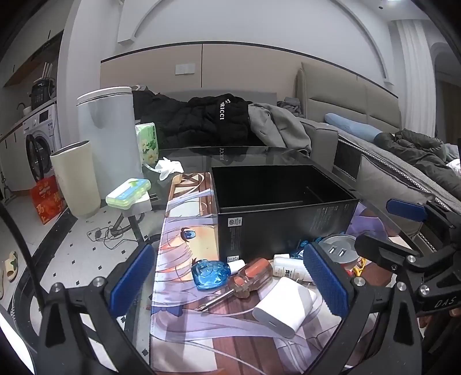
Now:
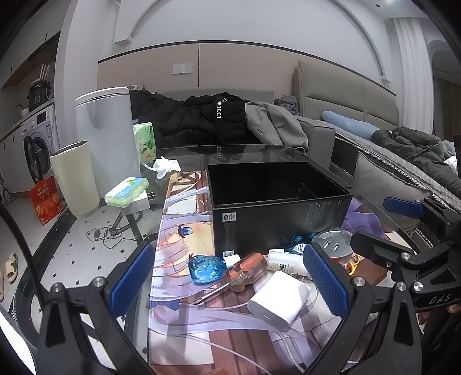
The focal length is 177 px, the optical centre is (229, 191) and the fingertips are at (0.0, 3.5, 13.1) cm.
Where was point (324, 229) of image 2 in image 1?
[329, 234]
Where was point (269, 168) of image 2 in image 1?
[274, 171]
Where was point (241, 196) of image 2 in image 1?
[245, 199]
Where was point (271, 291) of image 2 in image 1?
[277, 297]
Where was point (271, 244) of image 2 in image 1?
[276, 249]
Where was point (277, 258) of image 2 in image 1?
[283, 263]
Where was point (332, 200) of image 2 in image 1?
[339, 205]
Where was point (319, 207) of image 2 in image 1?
[326, 212]
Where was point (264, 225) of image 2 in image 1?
[269, 230]
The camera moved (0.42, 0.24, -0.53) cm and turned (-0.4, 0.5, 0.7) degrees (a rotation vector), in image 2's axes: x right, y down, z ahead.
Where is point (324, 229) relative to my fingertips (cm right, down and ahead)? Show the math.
Same point in image 1: (329, 234)
Lens distortion: too large to triangulate
Estimated depth: about 20.7 cm
Right of the camera: about 12.6 cm
Down from the camera: about 5.0 cm
Offset = (right, down, depth) - fingertips = (12.6, 5.0, 20.7) - (0.0, 3.5, 13.1) = (12.6, 1.5, 7.6) cm
Between the fingers? no
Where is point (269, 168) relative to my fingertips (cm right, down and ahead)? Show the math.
Same point in image 1: (274, 171)
Lens distortion: small
Corrected for the turn = (274, 171) rotated by (0.4, -0.5, -0.7) degrees = (272, 169)
Parallax in x = 272 - 269 = 3 px, too small to triangulate
Estimated depth: about 28.2 cm
Right of the camera: about 6.5 cm
Down from the camera: about -3.8 cm
Offset = (right, down, depth) - fingertips = (6.5, -3.8, 28.2) - (0.0, 3.5, 13.1) = (6.5, -7.3, 15.1) cm
Between the fingers? no
